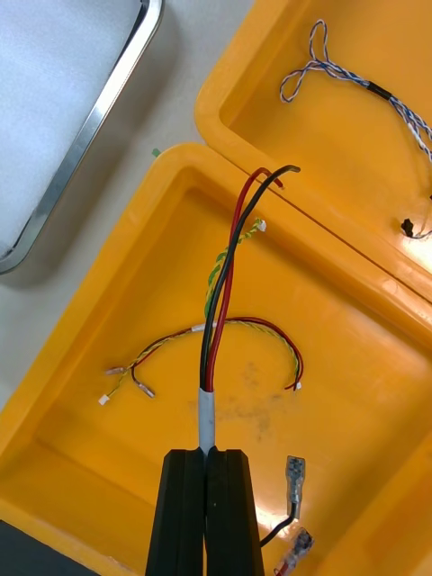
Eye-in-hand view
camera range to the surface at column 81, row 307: 235 mm
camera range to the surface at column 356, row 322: 300 mm
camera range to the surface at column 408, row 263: 229 mm
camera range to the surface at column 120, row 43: 261 mm
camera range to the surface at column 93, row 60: 264 mm
